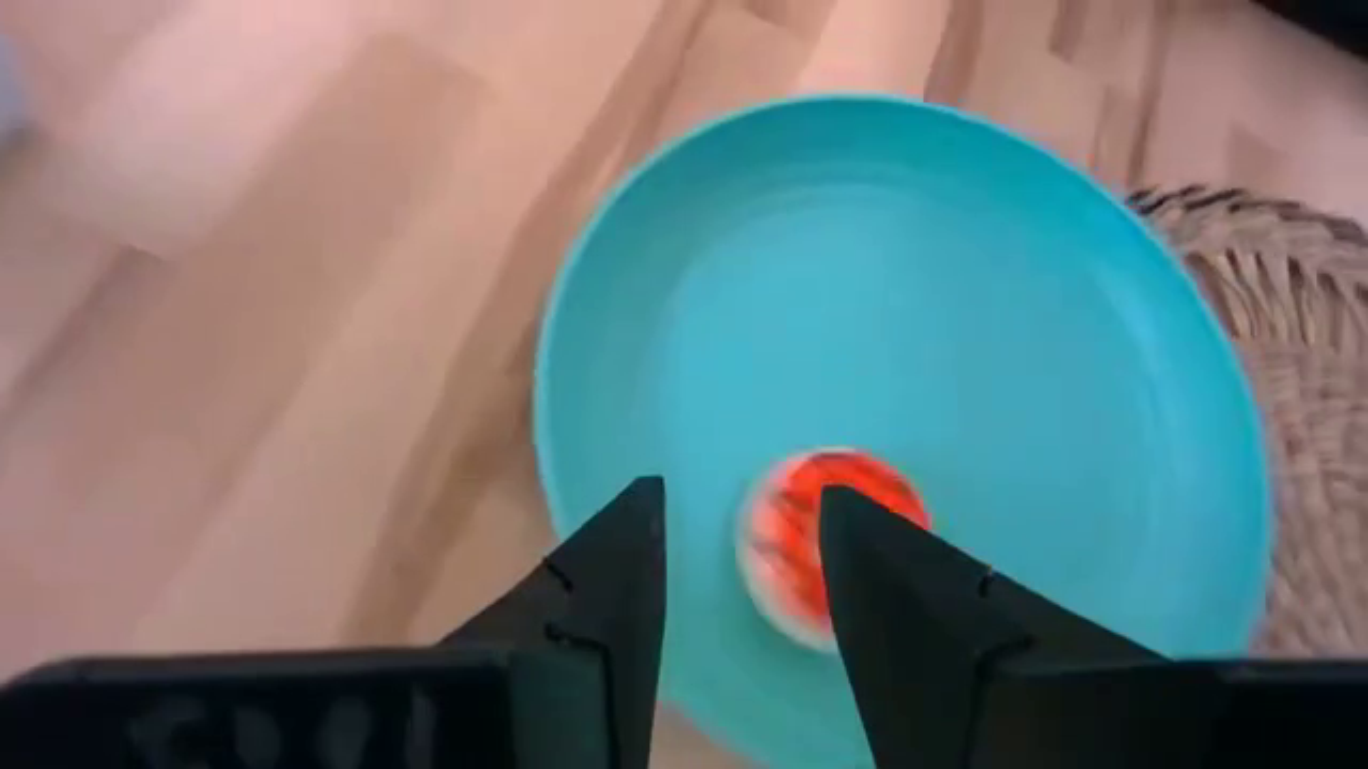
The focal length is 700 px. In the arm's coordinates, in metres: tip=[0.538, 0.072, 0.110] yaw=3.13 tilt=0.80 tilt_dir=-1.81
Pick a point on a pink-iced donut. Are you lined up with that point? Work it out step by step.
Pink-iced donut: pixel (789, 526)
Spot straight below the gripper: (663, 587)
Error right in the picture ≈ 0.024 m
Error up in the picture ≈ 0.010 m
Picture right, in the arm's axes = (cos(yaw), sin(yaw)) = (cos(3.13), sin(3.13)) = (-1.000, 0.012)
Picture up, in the arm's axes = (-sin(yaw), cos(yaw)) = (-0.012, -1.000)
Move = error right × picture right + error up × picture up = 0.024 × (-1.000, 0.012) + 0.010 × (-0.012, -1.000) = (-0.024, -0.010) m
New position = tip + move = (0.538, 0.072) + (-0.024, -0.010) = (0.514, 0.062) m
Length of the move = √((-0.024)² + (-0.010)²) = 0.026 m
Lined up (within 0.02 m)? 0.026 ≥ 0.02, so no
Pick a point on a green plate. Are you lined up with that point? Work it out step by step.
Green plate: pixel (1027, 321)
Spot straight below the gripper: (663, 587)
Error right in the picture ≈ 0.109 m
Error up in the picture ≈ 0.080 m
Picture right, in the arm's axes = (cos(yaw), sin(yaw)) = (cos(3.13), sin(3.13)) = (-1.000, 0.012)
Picture up, in the arm's axes = (-sin(yaw), cos(yaw)) = (-0.012, -1.000)
Move = error right × picture right + error up × picture up = 0.109 × (-1.000, 0.012) + 0.080 × (-0.012, -1.000) = (-0.110, -0.079) m
New position = tip + move = (0.538, 0.072) + (-0.110, -0.079) = (0.428, -0.007) m
Length of the move = √((-0.110)² + (-0.079)²) = 0.135 m
Lined up (within 0.02 m)? 0.135 ≥ 0.02, so no
